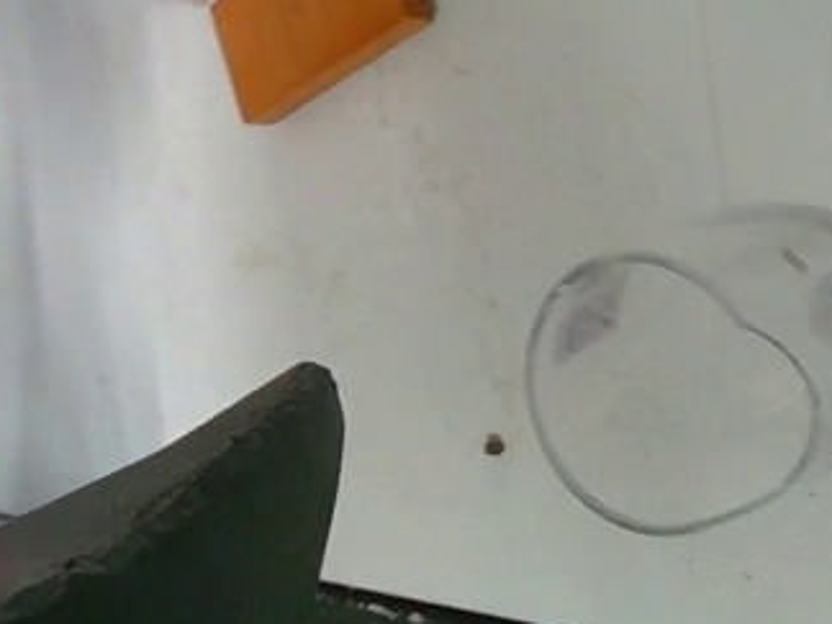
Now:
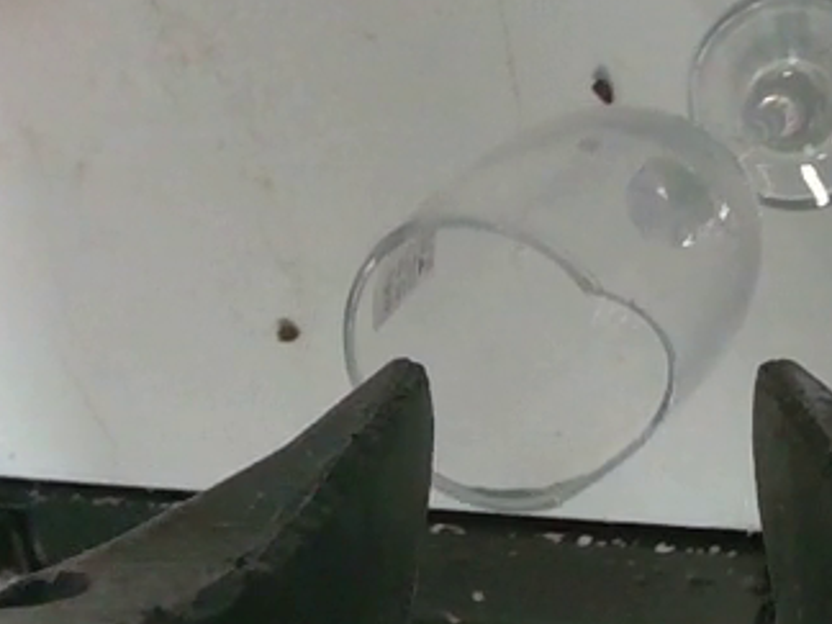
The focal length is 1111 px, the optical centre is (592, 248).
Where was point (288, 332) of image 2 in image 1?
[495, 446]
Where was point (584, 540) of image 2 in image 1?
out of view
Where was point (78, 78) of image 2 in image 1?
[345, 199]
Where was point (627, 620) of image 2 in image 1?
out of view
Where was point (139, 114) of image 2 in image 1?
[392, 233]
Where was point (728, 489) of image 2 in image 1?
out of view
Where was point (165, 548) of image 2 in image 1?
on the gripper
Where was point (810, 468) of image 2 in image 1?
on the gripper
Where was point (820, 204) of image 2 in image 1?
out of view
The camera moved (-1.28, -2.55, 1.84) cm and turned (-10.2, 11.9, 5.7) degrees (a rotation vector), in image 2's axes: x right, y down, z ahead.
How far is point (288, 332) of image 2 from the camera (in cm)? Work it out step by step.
In image 1: (495, 446)
Lens distortion: small
Corrected for the turn = (495, 446) rotated by (10.2, -11.9, -5.7) degrees = (269, 270)
Disparity in y = 270 - 332 = -62 px
Pixels from centre = 270 - 248 = 22 px
Depth = (focal length · move down - pixels from centre · move ahead) / disparity = (1111 · (-2.55) - 22 · 1.84) / (-62) = (-2833.05 - 40.48) / (-62) = -2873.53 / (-62) = 46.3 cm
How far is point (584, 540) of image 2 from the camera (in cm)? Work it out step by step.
In image 1: out of view, so can't triangulate
Depth by eye ≈ 43.2 cm
